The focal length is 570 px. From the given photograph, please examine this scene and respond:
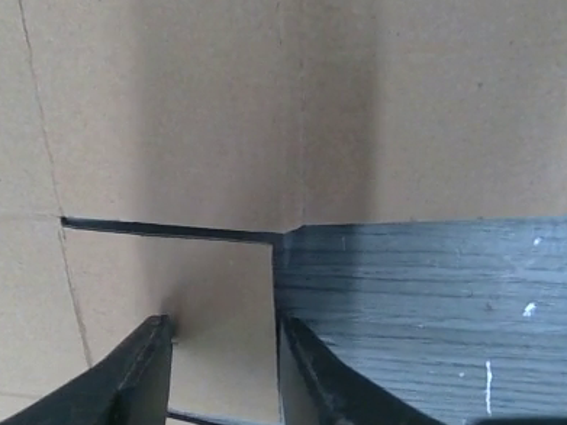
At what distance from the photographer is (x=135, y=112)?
0.133 m

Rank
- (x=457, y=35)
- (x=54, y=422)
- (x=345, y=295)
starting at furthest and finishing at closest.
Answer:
1. (x=345, y=295)
2. (x=457, y=35)
3. (x=54, y=422)

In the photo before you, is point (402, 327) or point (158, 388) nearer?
point (158, 388)

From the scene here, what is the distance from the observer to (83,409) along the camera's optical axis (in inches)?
3.22

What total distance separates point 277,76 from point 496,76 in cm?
4.4

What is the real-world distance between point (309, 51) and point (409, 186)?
0.037m

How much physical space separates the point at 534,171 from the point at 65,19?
0.108 meters

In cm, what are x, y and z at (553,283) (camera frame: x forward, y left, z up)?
(13.7, -6.2, -1.7)

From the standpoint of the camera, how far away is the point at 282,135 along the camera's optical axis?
130 mm

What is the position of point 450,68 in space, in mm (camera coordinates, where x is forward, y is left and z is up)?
(121, -33, 29)

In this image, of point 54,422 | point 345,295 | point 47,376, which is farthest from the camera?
point 47,376

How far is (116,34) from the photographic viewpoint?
127mm

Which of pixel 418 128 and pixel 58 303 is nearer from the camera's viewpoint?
pixel 418 128

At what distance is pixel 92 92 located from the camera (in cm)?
13.3

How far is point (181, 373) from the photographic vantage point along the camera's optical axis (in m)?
0.160

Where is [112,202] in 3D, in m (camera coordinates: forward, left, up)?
(0.142, 0.044, 0.003)

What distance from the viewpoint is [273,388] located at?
157 millimetres

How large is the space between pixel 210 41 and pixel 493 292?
0.088m

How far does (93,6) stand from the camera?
125 mm

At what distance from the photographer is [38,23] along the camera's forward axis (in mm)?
128

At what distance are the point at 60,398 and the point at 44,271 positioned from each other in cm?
7.4

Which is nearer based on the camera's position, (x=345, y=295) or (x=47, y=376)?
(x=345, y=295)

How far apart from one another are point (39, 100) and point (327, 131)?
0.069 metres
